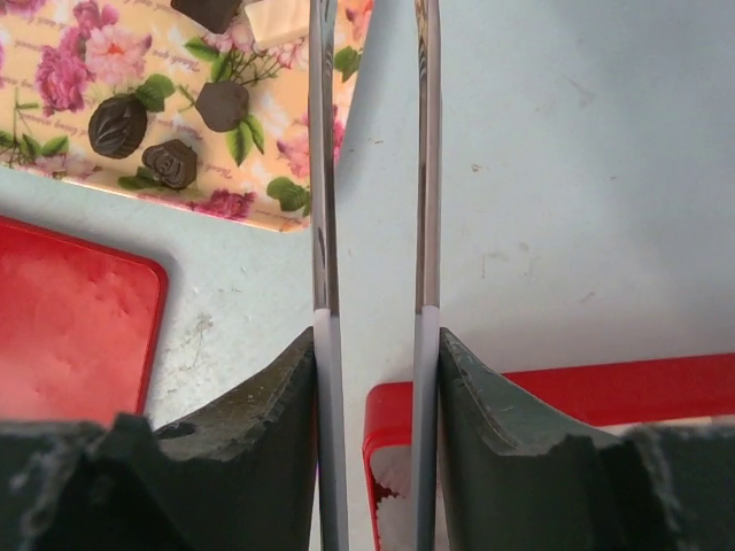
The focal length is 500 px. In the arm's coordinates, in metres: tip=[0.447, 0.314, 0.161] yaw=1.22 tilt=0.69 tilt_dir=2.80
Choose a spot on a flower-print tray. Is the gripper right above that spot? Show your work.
Flower-print tray: pixel (7, 66)
Spot straight below the gripper: (381, 257)
Error right in the image ≈ -0.203 m
Error up in the image ≈ 0.110 m
Image right, in the arm's axes = (cos(yaw), sin(yaw)) = (cos(1.22), sin(1.22)) = (0.344, 0.939)
Image up, in the arm's axes = (-sin(yaw), cos(yaw)) = (-0.939, 0.344)
Move = error right × image right + error up × image up = -0.203 × (0.344, 0.939) + 0.110 × (-0.939, 0.344) = (-0.173, -0.153) m
New position = tip + move = (0.447, 0.314) + (-0.173, -0.153) = (0.274, 0.161) m
Length of the move = √((-0.173)² + (-0.153)²) = 0.231 m
Lined up (within 0.02 m)? 0.231 ≥ 0.02, so no
